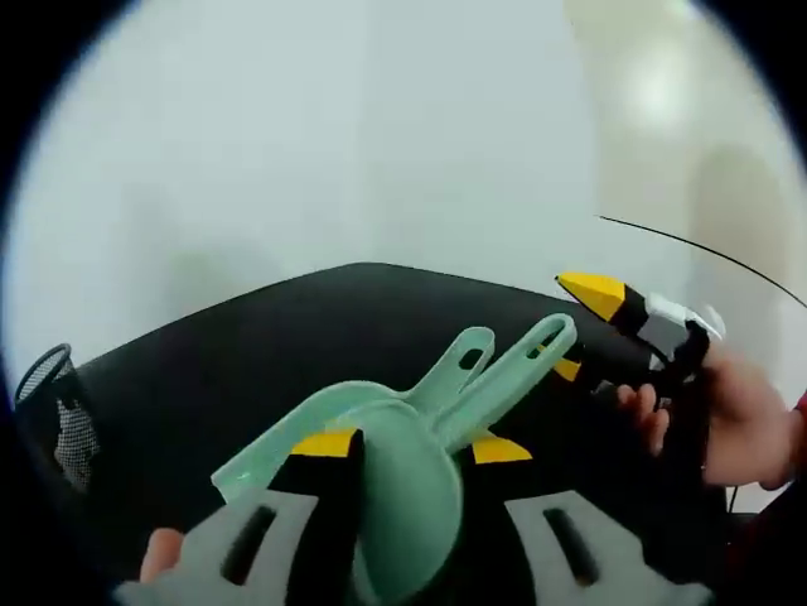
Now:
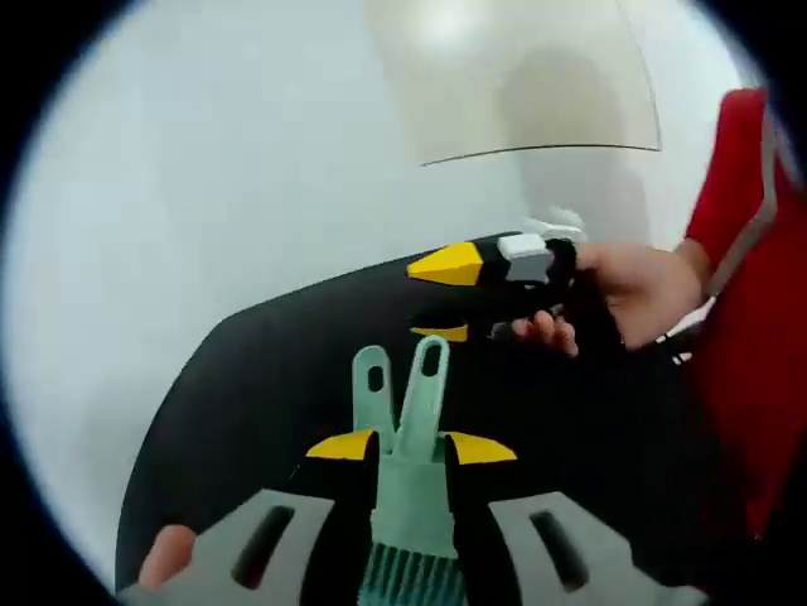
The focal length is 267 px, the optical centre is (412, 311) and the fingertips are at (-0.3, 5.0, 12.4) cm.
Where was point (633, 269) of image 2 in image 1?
[746, 394]
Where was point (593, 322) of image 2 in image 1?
[687, 426]
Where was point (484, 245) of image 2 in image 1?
[633, 290]
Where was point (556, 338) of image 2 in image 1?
[648, 423]
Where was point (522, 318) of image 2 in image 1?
[630, 386]
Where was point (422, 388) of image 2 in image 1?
[511, 369]
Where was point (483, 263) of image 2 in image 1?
[624, 301]
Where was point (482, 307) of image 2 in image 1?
[602, 355]
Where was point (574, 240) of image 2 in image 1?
[712, 333]
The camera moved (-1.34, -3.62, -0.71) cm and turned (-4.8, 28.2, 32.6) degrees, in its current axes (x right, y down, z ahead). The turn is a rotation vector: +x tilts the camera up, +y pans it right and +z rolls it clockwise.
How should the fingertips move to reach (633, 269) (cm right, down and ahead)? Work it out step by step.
Match in image 1: (746, 394)
Lens distortion: too large to triangulate
Depth by eye: about 14.4 cm
Right of the camera: about 16.2 cm
Down from the camera: about -3.1 cm
Offset = (right, down, depth) - fingertips = (16.2, -3.1, 14.4) - (-0.3, 5.0, 12.4) = (16.5, -8.1, 2.0) cm
Between the fingers? no
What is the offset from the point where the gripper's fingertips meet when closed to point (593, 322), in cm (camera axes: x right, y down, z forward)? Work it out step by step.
Match in image 1: (687, 426)
Lens distortion: too large to triangulate
Depth by eye: about 18.4 cm
Right of the camera: about 14.9 cm
Down from the camera: about 0.9 cm
Offset = (right, down, depth) - fingertips = (14.9, 0.9, 18.4) - (-0.3, 5.0, 12.4) = (15.2, -4.1, 6.0) cm
Between the fingers? no
